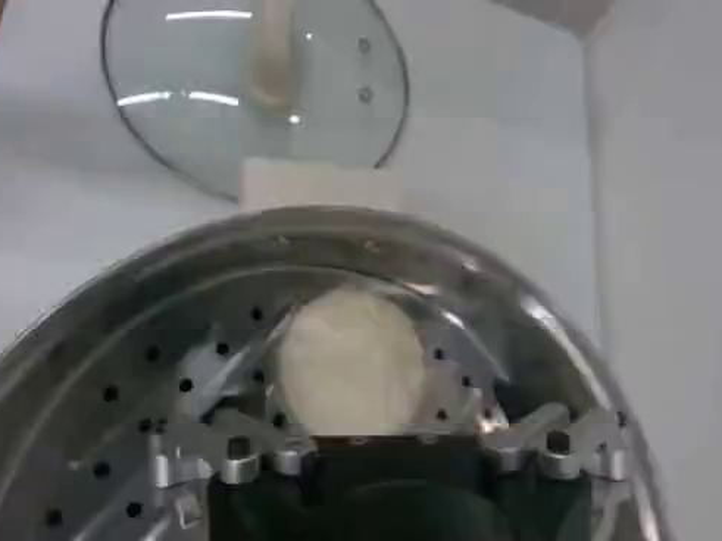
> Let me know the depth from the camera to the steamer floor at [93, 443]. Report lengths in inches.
8.4 in.
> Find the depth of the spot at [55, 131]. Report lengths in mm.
392 mm.
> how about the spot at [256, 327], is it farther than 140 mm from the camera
Yes.
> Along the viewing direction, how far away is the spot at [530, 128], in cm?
54.7 cm.
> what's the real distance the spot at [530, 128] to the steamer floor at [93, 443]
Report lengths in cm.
51.7 cm.
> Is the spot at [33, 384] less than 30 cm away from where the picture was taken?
Yes.
